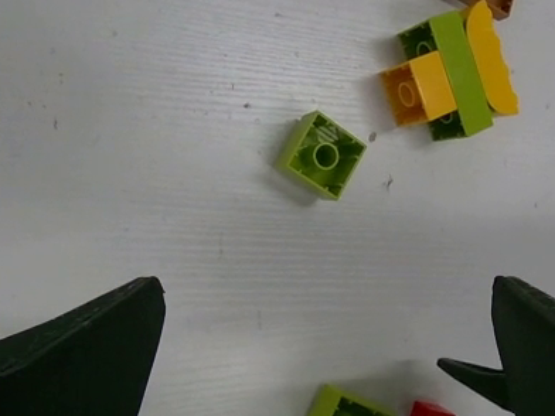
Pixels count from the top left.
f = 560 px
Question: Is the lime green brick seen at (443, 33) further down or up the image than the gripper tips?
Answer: up

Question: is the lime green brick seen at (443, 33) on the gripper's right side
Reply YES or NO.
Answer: YES

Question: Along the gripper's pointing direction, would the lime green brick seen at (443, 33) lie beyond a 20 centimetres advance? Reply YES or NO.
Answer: NO

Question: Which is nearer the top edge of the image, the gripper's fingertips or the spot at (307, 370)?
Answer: the gripper's fingertips

